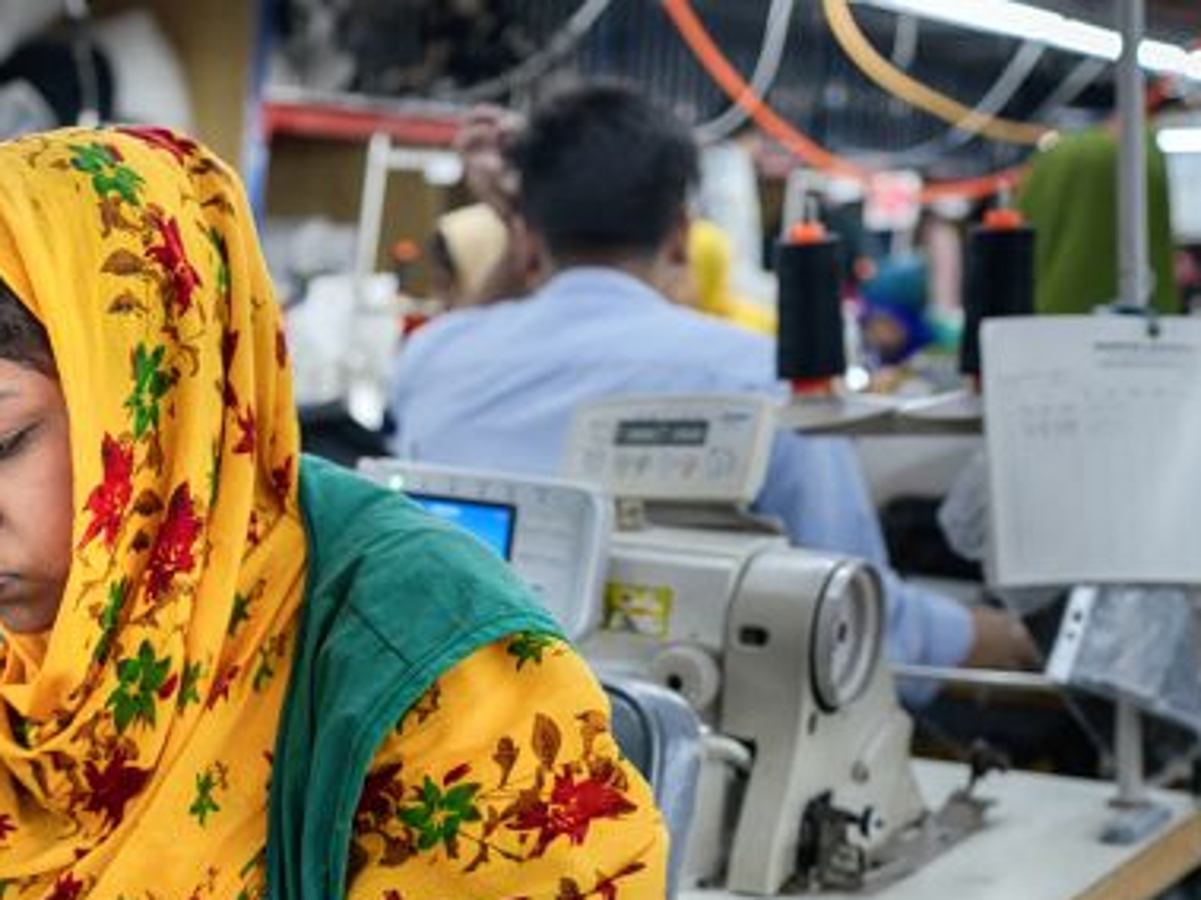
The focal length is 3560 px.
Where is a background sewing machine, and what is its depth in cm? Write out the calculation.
Pixel: (724, 638)
Edge pixels: (571, 442), (901, 873)
Apparent size = √((901 − 571)² + (873 − 442)²) = 543 px
Actual size ≈ 47.0 cm
Distance = focal length × actual size ÷ apparent size = 3560 × 47.0 ÷ 543 = 308.1 cm
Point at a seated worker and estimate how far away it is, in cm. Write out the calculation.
Pixel: (638, 350)
Edge pixels: (511, 191), (1025, 667)
Apparent size = √((1025 − 511)² + (667 − 191)²) = 701 px
Actual size ≈ 76.0 cm
Distance = focal length × actual size ÷ apparent size = 3560 × 76.0 ÷ 701 = 386.0 cm
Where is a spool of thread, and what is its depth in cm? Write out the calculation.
Pixel: (996, 277)
Edge pixels: (971, 375), (1012, 210)
Apparent size = √((1012 − 971)² + (375 − 210)²) = 170 px
Actual size ≈ 16.1 cm
Distance = focal length × actual size ÷ apparent size = 3560 × 16.1 ÷ 170 = 337.2 cm
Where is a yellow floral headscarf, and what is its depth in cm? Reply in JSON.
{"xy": [144, 594], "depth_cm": 236.7}
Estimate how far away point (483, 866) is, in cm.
230.2
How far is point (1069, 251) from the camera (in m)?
4.354
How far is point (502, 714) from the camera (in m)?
2.320
